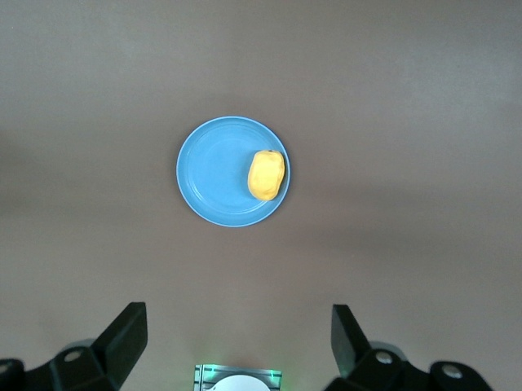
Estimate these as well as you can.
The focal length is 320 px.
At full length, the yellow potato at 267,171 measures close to 8.5 cm.
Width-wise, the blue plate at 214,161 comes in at 20.3 cm.
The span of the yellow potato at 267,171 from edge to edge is 5.7 cm.
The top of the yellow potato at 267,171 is 4.2 cm above the table.
